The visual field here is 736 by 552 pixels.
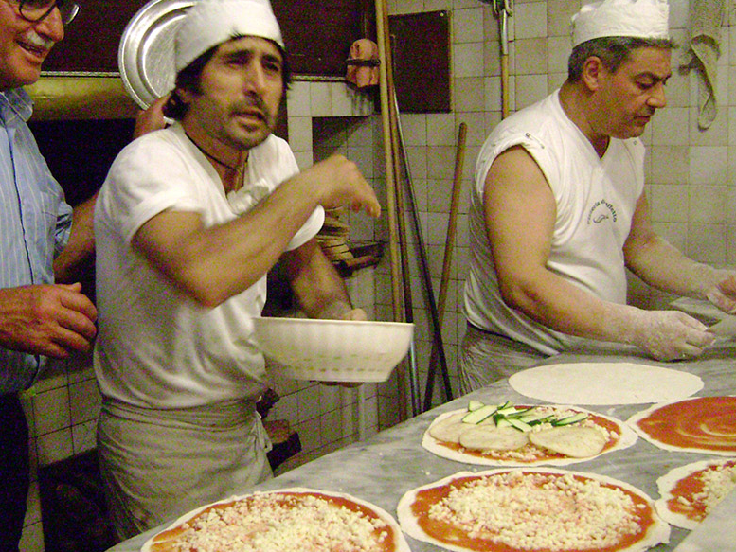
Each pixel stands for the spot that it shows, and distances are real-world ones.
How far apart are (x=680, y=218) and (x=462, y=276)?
108 cm

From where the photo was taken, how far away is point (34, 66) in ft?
6.30

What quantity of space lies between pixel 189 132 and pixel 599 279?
134cm

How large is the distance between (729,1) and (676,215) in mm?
873

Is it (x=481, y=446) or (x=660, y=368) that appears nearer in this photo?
(x=481, y=446)

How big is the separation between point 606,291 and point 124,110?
1682 millimetres

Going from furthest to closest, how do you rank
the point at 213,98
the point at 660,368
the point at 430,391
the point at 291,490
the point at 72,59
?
1. the point at 430,391
2. the point at 72,59
3. the point at 660,368
4. the point at 213,98
5. the point at 291,490

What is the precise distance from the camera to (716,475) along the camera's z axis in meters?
1.45

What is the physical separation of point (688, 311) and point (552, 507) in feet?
6.02

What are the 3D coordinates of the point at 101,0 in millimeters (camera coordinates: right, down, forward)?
(-925, -958, 2909)

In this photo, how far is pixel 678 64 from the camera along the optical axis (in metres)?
3.56

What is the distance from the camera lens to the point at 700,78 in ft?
11.6

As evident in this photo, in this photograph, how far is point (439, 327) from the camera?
13.8 ft

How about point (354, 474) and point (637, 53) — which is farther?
point (637, 53)

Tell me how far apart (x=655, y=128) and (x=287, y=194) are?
2.49m

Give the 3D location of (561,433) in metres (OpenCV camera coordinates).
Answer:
(0.38, 0.31, 1.68)

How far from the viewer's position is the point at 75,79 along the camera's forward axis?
2761mm

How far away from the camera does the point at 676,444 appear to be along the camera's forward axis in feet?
5.45

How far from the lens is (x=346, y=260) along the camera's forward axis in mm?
4069

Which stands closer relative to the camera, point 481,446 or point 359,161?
point 481,446

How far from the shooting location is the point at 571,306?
230cm

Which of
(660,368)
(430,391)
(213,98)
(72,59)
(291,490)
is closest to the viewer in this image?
(291,490)

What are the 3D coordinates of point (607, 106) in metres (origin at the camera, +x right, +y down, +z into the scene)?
(0.71, -0.50, 2.54)
